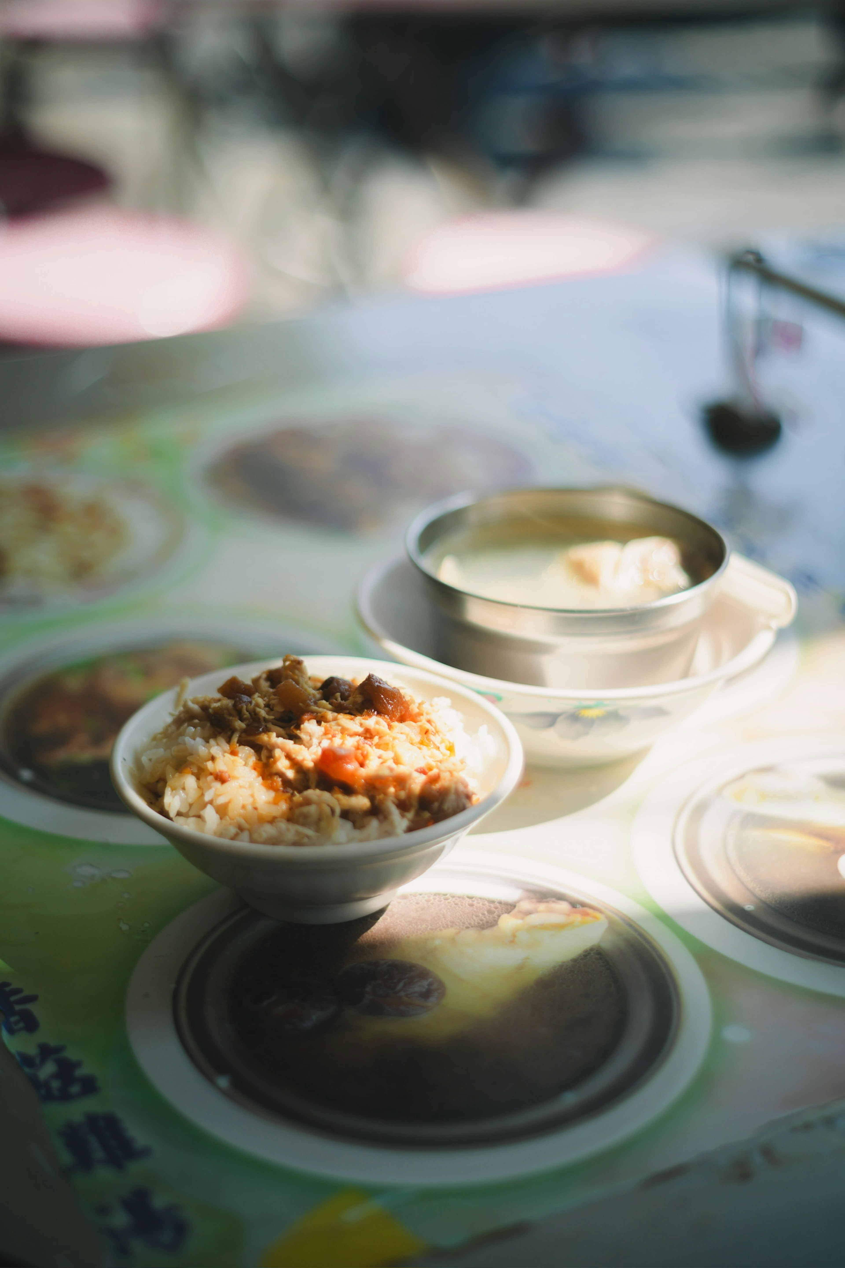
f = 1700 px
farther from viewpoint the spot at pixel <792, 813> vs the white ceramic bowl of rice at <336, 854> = The spot at pixel <792, 813>.
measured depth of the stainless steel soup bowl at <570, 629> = 0.573m.
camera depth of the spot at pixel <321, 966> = 0.503m.
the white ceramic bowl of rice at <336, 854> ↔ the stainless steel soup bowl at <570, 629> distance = 0.142m.
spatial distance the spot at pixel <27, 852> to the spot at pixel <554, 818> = 0.174m.
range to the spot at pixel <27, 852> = 0.555m.
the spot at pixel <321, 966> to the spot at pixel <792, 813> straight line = 0.172m.
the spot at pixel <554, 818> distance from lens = 0.571m.
